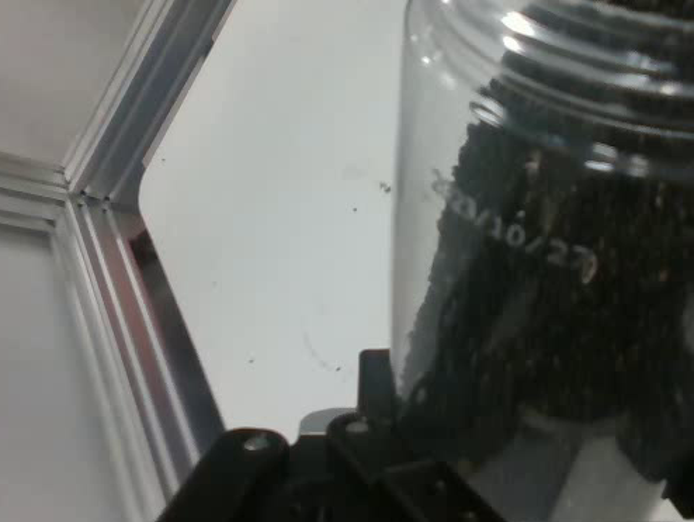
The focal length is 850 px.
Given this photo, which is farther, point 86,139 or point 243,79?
point 86,139

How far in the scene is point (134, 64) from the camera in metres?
0.940

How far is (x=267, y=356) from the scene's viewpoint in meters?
0.589

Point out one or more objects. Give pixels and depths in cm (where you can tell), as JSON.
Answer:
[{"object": "jar", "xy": [593, 251]}, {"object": "aluminium frame rail", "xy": [129, 321], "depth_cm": 88.4}]

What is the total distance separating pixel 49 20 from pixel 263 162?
1054 mm

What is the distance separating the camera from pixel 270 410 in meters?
0.575

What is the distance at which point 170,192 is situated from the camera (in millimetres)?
736

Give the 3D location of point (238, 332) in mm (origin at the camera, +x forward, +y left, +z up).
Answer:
(620, 79, -52)

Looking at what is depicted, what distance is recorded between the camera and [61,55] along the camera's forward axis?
1.436m

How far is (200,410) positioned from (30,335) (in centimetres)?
18.8

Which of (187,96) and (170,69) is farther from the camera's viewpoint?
(170,69)

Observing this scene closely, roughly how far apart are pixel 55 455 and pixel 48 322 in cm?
17.5

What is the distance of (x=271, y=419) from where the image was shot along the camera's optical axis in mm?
571

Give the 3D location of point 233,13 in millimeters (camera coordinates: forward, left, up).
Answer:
(706, 94, 206)

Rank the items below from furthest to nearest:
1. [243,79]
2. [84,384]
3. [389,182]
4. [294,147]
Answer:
[84,384] > [243,79] > [294,147] > [389,182]

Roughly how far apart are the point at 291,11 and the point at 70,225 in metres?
0.460

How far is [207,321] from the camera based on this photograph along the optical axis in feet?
2.151

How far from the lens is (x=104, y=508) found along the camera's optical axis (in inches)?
29.85
